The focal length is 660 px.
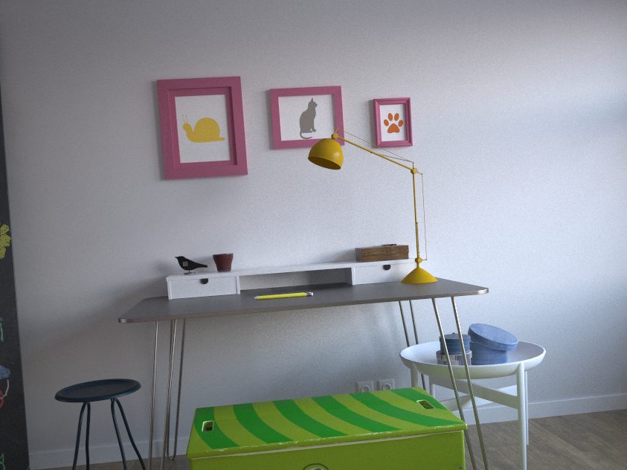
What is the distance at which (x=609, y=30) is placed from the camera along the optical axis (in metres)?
3.28

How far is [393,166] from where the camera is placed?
3.15 meters

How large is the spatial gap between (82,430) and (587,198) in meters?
2.66

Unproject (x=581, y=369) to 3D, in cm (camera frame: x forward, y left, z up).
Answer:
(327, -134, -68)

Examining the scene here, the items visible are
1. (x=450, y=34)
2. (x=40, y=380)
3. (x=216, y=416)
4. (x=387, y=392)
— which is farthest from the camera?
(x=450, y=34)

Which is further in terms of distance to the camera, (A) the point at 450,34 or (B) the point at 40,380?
(A) the point at 450,34

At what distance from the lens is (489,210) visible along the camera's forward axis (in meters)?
3.21

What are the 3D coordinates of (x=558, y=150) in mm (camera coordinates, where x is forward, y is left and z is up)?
(3249, -1185, 406)

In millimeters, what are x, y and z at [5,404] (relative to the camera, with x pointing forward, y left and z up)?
(2746, 1314, -723)

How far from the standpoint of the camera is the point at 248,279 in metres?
3.05

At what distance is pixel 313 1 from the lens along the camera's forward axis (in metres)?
3.10

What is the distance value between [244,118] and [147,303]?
38.0 inches

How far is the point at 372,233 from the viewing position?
124 inches

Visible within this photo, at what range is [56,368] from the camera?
2.96 meters

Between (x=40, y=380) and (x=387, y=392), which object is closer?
(x=387, y=392)

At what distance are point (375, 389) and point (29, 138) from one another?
1.96 m

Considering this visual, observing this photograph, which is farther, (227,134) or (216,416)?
(227,134)

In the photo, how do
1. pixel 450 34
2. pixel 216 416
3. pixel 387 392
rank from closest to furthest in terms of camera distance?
pixel 216 416 < pixel 387 392 < pixel 450 34

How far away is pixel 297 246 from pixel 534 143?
1250 mm

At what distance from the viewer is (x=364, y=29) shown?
10.3 feet

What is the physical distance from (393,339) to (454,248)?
53 cm

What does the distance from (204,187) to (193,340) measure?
2.32ft

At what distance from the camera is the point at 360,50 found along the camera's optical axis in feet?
10.3
